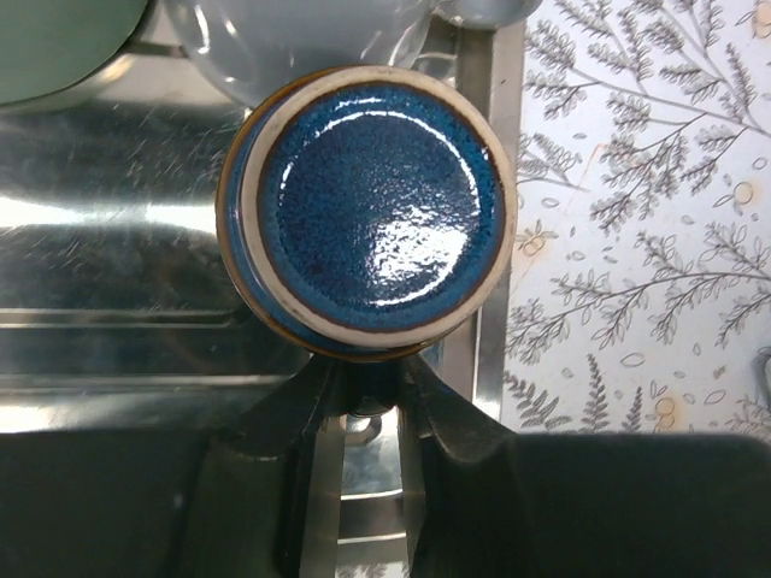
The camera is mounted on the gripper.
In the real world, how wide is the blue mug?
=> About 5.8 cm
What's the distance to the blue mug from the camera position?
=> About 8.8 cm
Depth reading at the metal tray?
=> About 15.1 cm
